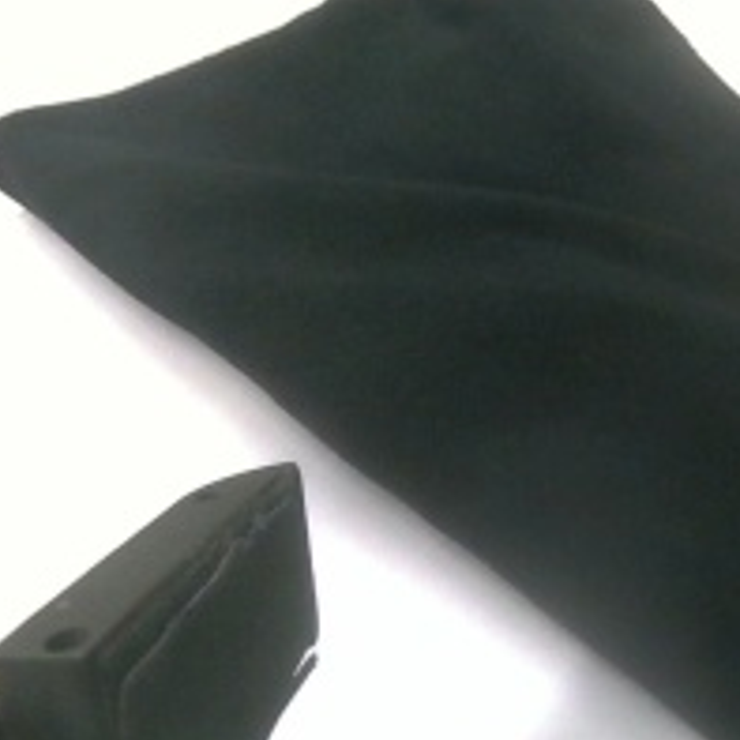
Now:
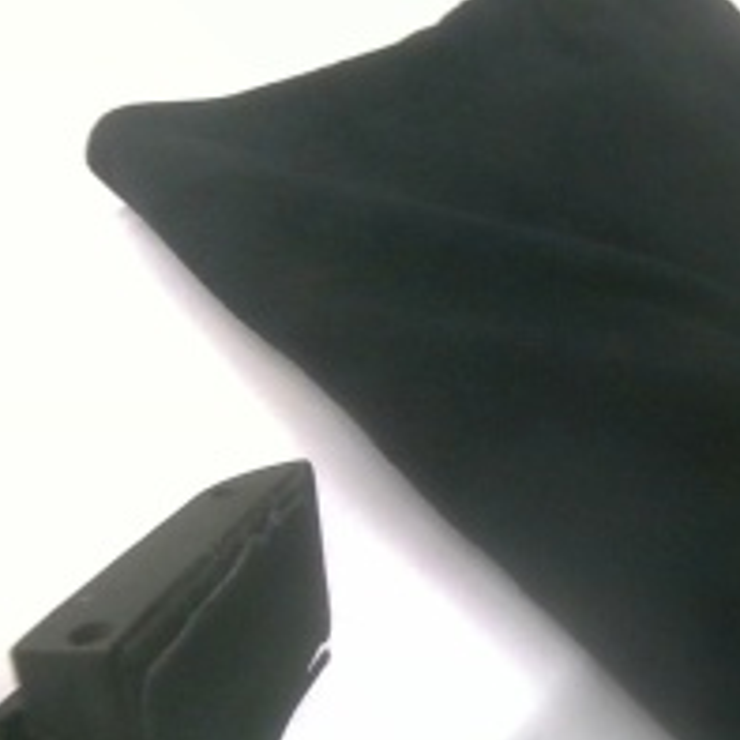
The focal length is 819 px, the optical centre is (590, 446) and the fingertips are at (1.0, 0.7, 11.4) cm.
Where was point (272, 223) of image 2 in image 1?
[175, 210]
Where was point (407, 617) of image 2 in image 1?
[397, 619]
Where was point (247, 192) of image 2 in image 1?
[145, 183]
